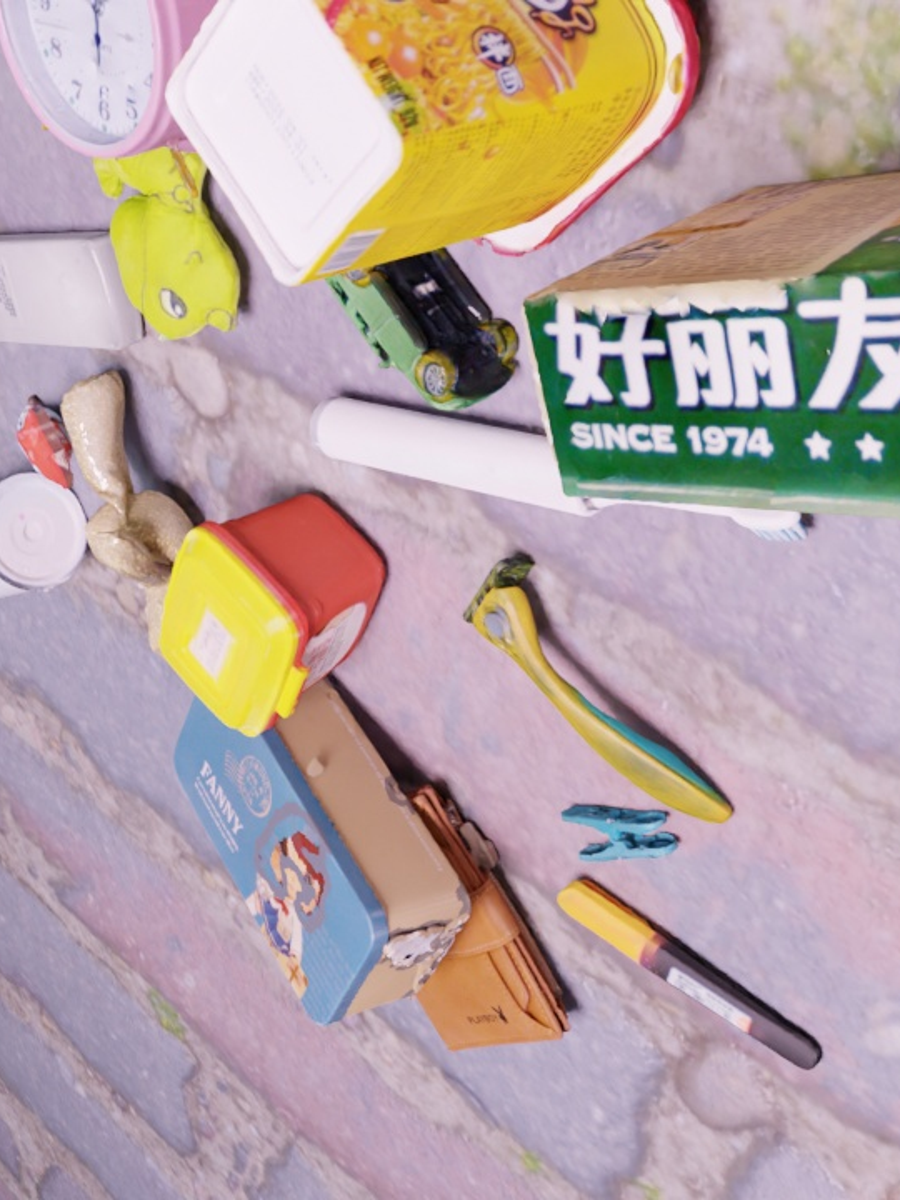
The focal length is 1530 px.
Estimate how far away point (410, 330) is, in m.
0.555
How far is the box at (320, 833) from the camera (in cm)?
73.1
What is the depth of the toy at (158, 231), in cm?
67.5
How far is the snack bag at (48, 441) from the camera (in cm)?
81.5
